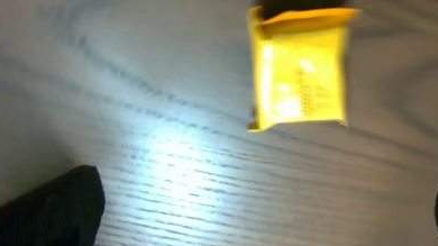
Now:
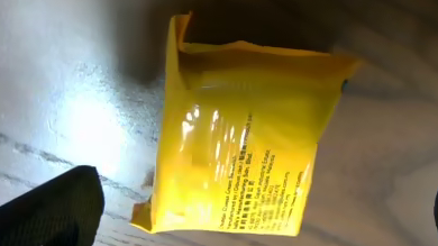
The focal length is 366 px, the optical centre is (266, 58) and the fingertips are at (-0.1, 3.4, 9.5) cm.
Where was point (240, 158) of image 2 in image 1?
[299, 73]
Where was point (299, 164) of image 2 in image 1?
[330, 72]
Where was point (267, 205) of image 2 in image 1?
[319, 98]
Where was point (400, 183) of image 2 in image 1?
[409, 90]
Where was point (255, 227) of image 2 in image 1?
[316, 113]
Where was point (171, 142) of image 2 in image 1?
[261, 72]
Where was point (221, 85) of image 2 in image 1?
[281, 37]
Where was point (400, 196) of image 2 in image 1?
[411, 98]
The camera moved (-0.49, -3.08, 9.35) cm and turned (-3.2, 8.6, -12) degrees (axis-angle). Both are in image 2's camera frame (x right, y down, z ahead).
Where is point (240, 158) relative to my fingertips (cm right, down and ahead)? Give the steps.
Match in image 1: (299, 73)
Lens distortion: small
With the camera's turn undone = (299, 73) rotated by (3.2, -8.6, 12) degrees = (243, 53)
Parallax in y = 53 - 158 = -105 px
Pixels from centre = 53 - 58 = -5 px
Depth = (focal length · move down - pixels from centre · move ahead) / parallax = (366 · (-3.08) - (-5) · 9.35) / (-105) = (-1127.28 - (-46.75)) / (-105) = -1080.53 / (-105) = 10.3 cm
Right of the camera = (x - centre x) · depth / focal length = (240 - 266) · 10.3 / 366 = -0.7 cm
Down from the camera = (y - centre y) · depth / focal length = (158 - 58) · 10.3 / 366 = 2.8 cm
From the fingertips = (right, down, depth) - fingertips = (-0.7, 2.8, 10.3) - (-0.1, 3.4, 9.5) = (-0.6, -0.6, 0.8) cm
Between the fingers? maybe
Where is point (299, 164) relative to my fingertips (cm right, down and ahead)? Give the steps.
Match in image 1: (330, 72)
Lens distortion: small
With the camera's turn undone = (330, 72) rotated by (3.2, -8.6, 12) degrees = (273, 59)
Parallax in y = 59 - 164 = -105 px
Pixels from centre = 59 - 58 = 1 px
Depth = (focal length · move down - pixels from centre · move ahead) / parallax = (366 · (-3.08) - 1 · 9.35) / (-105) = (-1127.28 - 9.35) / (-105) = -1136.63 / (-105) = 10.8 cm
Right of the camera = (x - centre x) · depth / focal length = (299 - 266) · 10.8 / 366 = 1.0 cm
Down from the camera = (y - centre y) · depth / focal length = (164 - 58) · 10.8 / 366 = 3.1 cm
From the fingertips = (right, down, depth) - fingertips = (1.0, 3.1, 10.8) - (-0.1, 3.4, 9.5) = (1.1, -0.3, 1.3) cm
Between the fingers? maybe
